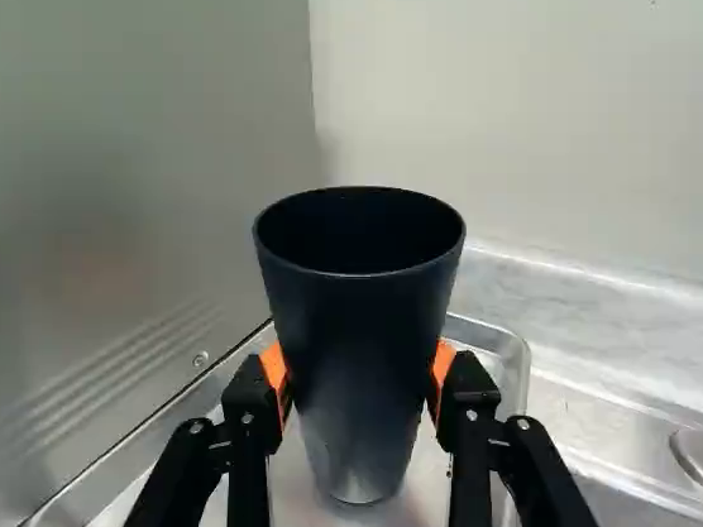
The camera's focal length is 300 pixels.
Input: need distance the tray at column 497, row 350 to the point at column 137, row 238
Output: The distance is about 309 mm.
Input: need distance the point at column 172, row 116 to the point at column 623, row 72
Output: The distance is about 317 mm.
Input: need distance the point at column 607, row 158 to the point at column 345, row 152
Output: The distance is about 252 mm.
